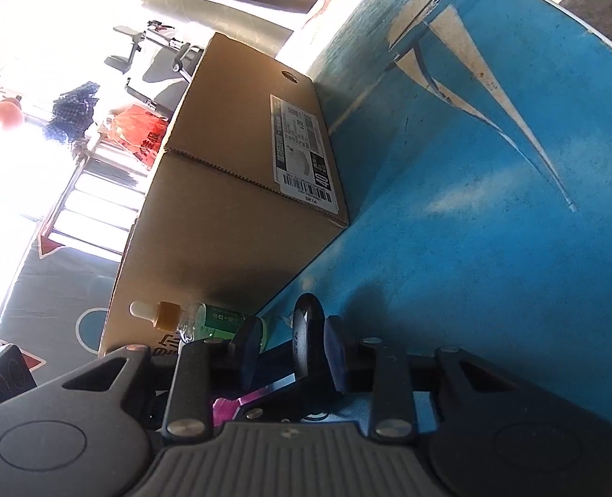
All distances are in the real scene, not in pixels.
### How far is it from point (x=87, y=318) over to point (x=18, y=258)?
About 57 cm.

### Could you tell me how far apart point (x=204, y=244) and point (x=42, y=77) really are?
About 251 cm.

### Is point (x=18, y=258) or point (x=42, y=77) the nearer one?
Point (x=18, y=258).

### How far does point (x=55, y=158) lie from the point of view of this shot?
About 189 cm.

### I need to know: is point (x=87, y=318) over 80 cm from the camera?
Yes.

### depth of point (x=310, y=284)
About 23 cm.

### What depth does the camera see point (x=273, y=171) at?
About 20 cm.

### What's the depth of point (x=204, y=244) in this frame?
About 21 cm.

